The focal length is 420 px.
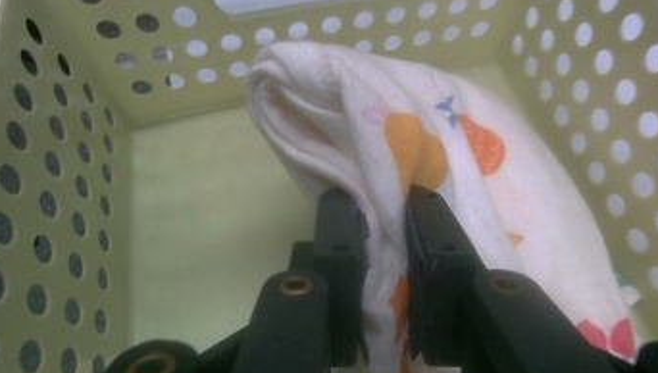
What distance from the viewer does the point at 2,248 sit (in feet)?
0.35

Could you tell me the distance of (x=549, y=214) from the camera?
0.14m

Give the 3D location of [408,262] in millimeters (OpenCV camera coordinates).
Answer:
(17, 16, 90)

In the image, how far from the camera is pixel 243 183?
0.19 metres

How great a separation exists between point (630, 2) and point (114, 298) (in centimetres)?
20.9

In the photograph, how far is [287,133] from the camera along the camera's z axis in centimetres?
12.0

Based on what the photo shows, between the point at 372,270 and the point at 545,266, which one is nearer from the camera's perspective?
the point at 372,270

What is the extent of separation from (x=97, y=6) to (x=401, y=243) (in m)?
0.14

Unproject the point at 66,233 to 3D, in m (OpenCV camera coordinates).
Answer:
(-0.084, 0.015, 0.134)

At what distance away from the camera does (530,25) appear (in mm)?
190

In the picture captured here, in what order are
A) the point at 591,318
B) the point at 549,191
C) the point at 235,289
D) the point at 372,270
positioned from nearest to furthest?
the point at 372,270, the point at 591,318, the point at 549,191, the point at 235,289

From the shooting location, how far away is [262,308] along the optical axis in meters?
0.07

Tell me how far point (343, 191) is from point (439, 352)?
0.152 feet

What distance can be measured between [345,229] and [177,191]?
12.6cm

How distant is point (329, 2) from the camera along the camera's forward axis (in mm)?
179

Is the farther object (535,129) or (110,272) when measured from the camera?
(535,129)

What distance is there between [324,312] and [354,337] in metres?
0.02

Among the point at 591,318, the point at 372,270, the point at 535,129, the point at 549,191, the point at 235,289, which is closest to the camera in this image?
the point at 372,270

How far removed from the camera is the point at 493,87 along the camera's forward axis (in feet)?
0.70

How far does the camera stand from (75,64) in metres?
0.16

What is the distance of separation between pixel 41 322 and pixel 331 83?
10.2 centimetres

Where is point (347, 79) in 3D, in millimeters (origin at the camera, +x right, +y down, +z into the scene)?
(5, -28, 112)

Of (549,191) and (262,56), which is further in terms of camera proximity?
(549,191)
